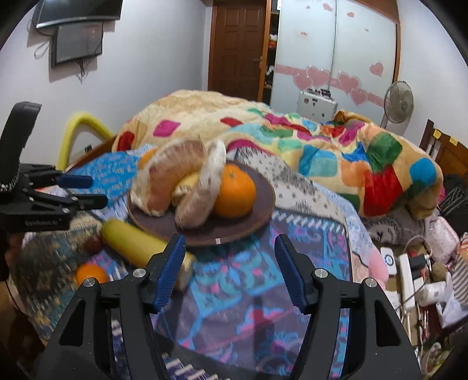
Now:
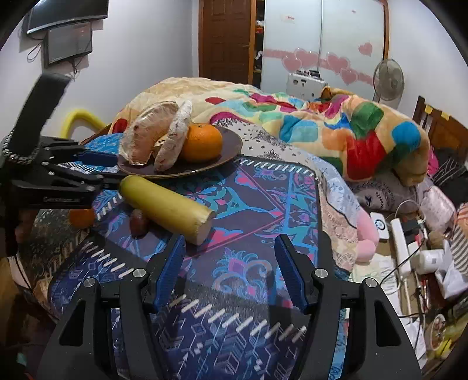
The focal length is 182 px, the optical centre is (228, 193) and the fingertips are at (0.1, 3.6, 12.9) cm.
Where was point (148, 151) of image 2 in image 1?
[167, 198]
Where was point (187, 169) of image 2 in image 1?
[216, 228]
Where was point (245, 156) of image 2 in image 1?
[276, 208]
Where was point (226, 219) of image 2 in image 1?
[264, 295]
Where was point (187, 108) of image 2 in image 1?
[220, 155]
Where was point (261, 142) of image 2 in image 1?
[291, 189]
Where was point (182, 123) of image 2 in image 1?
[216, 178]
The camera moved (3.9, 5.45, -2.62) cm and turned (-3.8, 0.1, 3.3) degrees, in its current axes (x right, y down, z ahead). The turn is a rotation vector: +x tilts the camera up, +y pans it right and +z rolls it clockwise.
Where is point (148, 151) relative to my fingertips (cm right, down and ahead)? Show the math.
In image 1: (167, 198)
Lens distortion: too large to triangulate
Estimated depth ≈ 22.8 cm
Right of the camera ≈ -11.0 cm
Down from the camera ≈ -5.8 cm
Offset = (right, down, depth) - fingertips = (-11.0, -5.8, 22.8) - (0.1, 3.6, 12.9) = (-11.1, -9.4, 9.9) cm
Between the fingers? no
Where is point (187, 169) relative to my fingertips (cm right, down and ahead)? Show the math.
In image 1: (216, 228)
Lens distortion: small
Without the rotation = (216, 228) rotated by (3.8, -0.1, -3.3) degrees = (217, 216)
Disparity in y = 216 - 169 = 47 px
Pixels from centre = 216 - 193 = 23 px
Depth = (focal length · move down - pixels from centre · move ahead) / disparity = (182 · 5.45 - 23 · (-2.62)) / 47 = (991.9 - (-60.26)) / 47 = 1052.16 / 47 = 22.4 cm
Right of the camera = (x - centre x) · depth / focal length = (187 - 228) · 22.4 / 182 = -5.0 cm
Down from the camera = (y - centre y) · depth / focal length = (169 - 193) · 22.4 / 182 = -3.0 cm
Offset = (right, down, depth) - fingertips = (-5.0, -3.0, 22.4) - (0.1, 3.6, 12.9) = (-5.1, -6.6, 9.5) cm
Between the fingers? no
